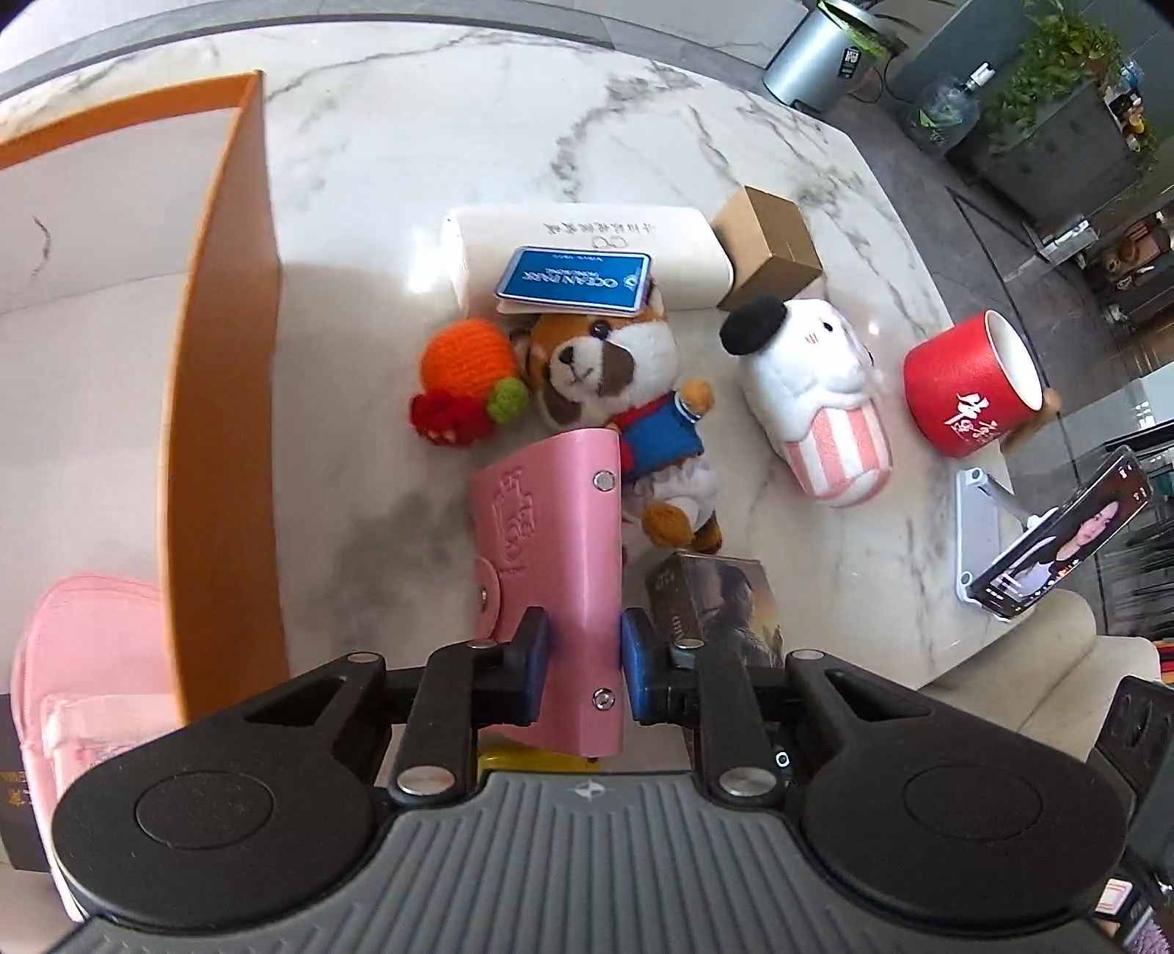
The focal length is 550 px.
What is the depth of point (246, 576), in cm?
14.6
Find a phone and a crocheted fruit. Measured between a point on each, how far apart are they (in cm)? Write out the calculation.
Phone: pixel (1033, 555), depth ≈ 27.3 cm
Crocheted fruit: pixel (475, 389), depth ≈ 21.0 cm
Offset in the image plane ≈ 35.1 cm
Depth offset = 27.3 - 21.0 = 6.3 cm
Straight-line distance = sqrt(offset in the image plane^2 + depth offset^2) = sqrt(35.1^2 + 6.3^2) = 35.7 cm
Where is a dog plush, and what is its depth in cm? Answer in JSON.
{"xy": [593, 372], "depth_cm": 20.7}
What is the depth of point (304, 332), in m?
0.227
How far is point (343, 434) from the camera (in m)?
0.222
